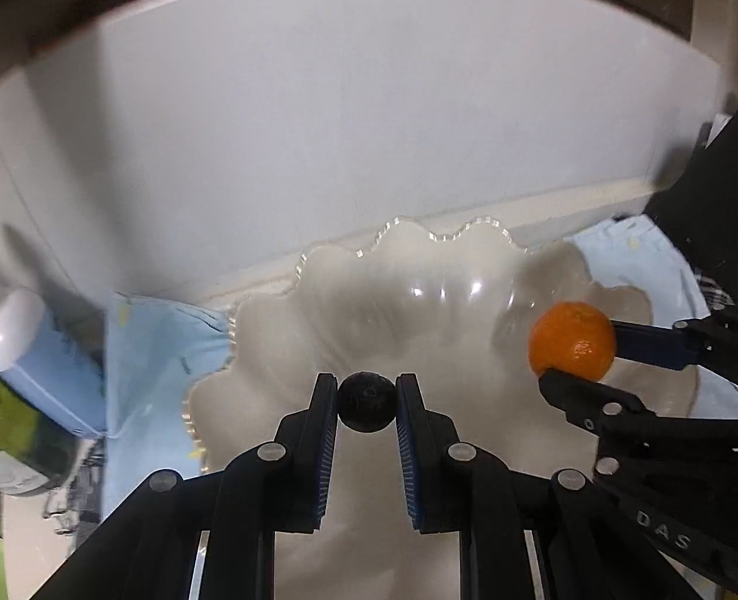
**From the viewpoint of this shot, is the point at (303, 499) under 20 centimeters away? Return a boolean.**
True

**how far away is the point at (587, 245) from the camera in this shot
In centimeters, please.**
30.9 centimeters

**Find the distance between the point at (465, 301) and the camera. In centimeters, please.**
25.3 centimeters

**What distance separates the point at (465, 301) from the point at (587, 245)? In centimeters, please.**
16.8 centimeters

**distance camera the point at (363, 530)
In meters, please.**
0.169 meters

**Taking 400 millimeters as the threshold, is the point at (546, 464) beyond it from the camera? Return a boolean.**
False

